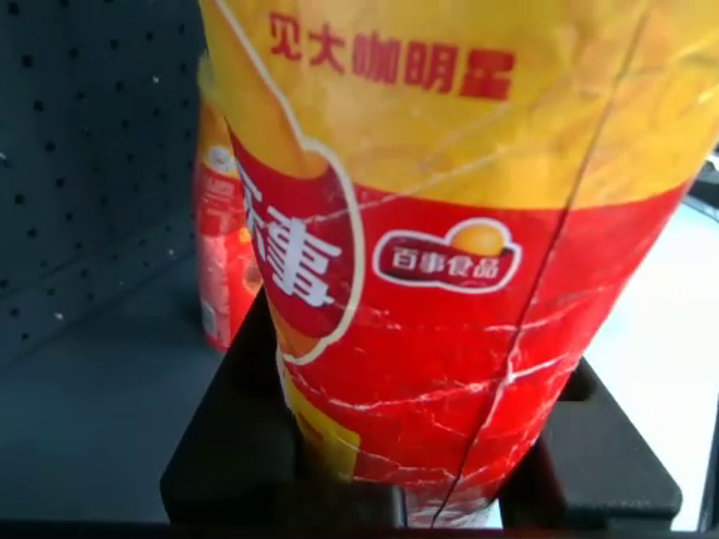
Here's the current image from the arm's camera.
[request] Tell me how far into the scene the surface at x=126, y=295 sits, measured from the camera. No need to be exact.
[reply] 385mm
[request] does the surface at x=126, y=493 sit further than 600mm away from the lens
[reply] no
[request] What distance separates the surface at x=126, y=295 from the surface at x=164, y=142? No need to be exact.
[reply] 126mm
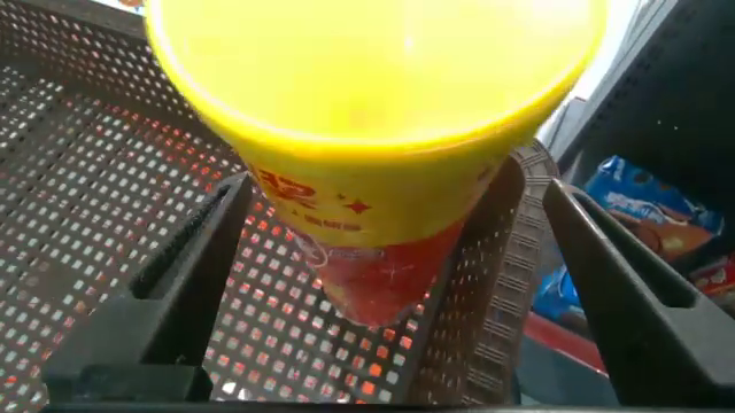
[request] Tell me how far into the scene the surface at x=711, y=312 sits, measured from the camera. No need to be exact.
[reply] 78mm
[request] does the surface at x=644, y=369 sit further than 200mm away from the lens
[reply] no
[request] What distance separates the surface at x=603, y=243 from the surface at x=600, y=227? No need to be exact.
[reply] 8mm
